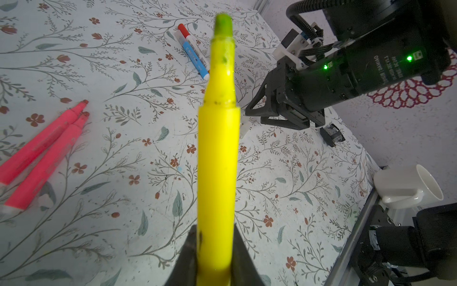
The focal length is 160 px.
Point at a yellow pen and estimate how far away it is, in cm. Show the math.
Location: (219, 113)
Edges: (198, 149), (237, 150)
Span in pixels = √((237 − 198)² + (150 − 149)²) = 39 px
Actual span ≈ 1.4 cm
Depth = focal length × actual span / span in pixels = 160 × 1.4 / 39 = 5.7 cm
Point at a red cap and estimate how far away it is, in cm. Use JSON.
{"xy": [181, 28], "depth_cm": 37.9}
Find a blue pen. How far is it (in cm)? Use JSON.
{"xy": [189, 51], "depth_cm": 35.7}
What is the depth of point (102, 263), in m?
0.167
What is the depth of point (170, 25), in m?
0.389
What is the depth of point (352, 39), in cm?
16.0
